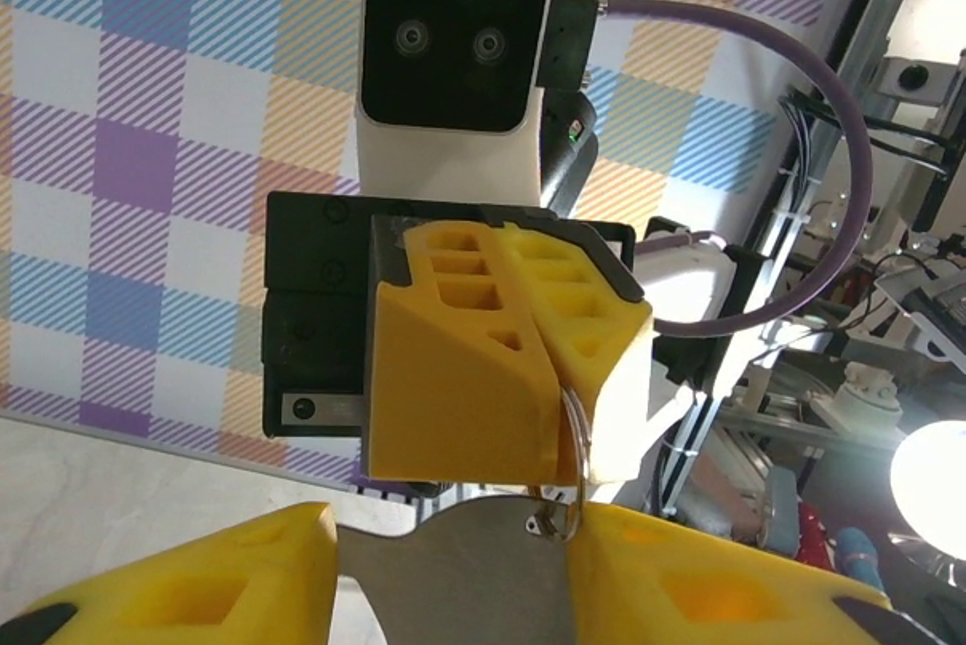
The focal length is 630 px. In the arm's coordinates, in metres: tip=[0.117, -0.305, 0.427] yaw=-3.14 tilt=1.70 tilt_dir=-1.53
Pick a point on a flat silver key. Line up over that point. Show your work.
Flat silver key: at (455, 612)
Spot straight below the gripper: (450, 537)
Error right in the image ≈ 0.004 m
Error up in the image ≈ 0.000 m
Image right, in the arm's axes = (cos(yaw), sin(yaw)) = (cos(-3.14), sin(-3.14)) = (-1.000, -0.002)
Image up, in the arm's axes = (-sin(yaw), cos(yaw)) = (0.002, -1.000)
Move = error right × image right + error up × image up = 0.004 × (-1.000, -0.002) + 0.000 × (0.002, -1.000) = (-0.004, 0.000) m
Goal = tip + move = (0.117, -0.305) + (-0.004, 0.000) = (0.113, -0.305) m
Length of the move = √((-0.004)² + 0.000²) = 0.004 m
Lined up before moving (within 0.02 m)? 0.004 < 0.02, so yes
